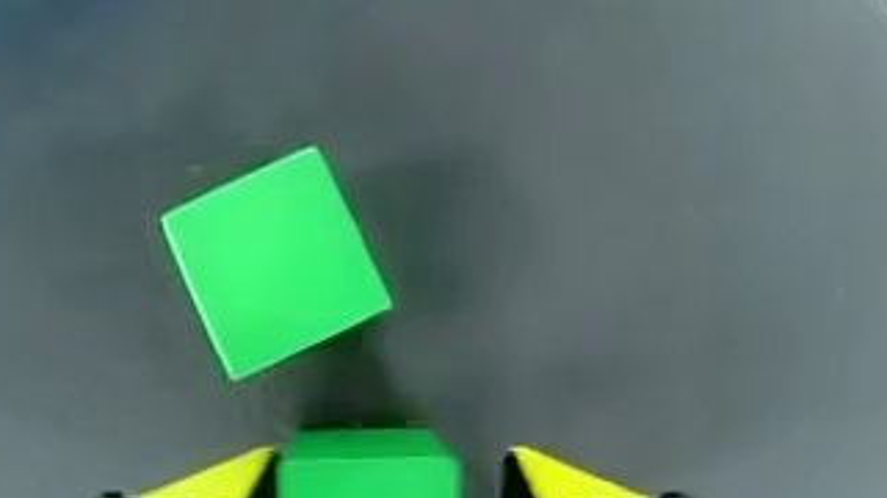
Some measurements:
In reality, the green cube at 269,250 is 28mm wide.
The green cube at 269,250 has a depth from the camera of 88mm.
